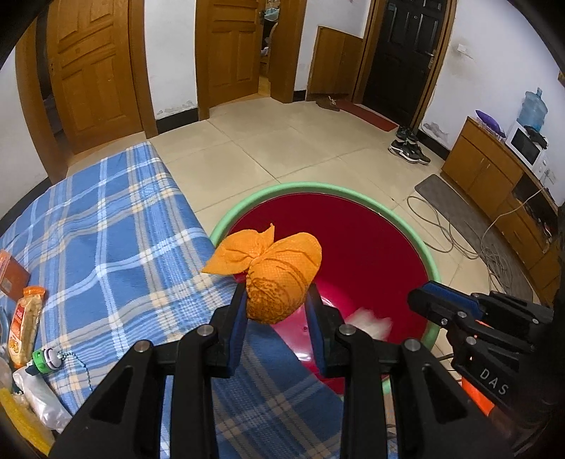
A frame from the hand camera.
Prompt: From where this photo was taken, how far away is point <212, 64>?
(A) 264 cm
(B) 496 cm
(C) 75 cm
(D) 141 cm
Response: D

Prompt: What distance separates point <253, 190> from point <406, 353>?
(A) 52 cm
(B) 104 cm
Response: B

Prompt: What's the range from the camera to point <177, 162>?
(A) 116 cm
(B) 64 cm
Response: A

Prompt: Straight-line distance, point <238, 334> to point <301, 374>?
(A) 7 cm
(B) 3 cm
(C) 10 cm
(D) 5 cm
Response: A

